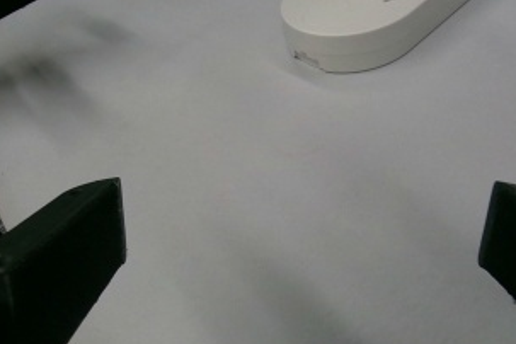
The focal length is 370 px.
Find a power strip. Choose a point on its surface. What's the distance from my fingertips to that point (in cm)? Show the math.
Where the fingertips would meet: pixel (292, 183), depth ≈ 11.2 cm
Power strip: pixel (384, 2), depth ≈ 23.8 cm
Ahead = object depth - fingertip depth = 23.8 - 11.2 = 12.6 cm
Right of the fingertips ≈ 6.9 cm
Down from the fingertips ≈ -10.9 cm
Distance = √(ahead² + right² + down²) = √(12.6² + 6.9² + (-10.9)²) = 18.0 cm
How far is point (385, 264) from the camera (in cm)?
16.5
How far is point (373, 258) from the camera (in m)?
0.168
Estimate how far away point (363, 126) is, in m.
0.217
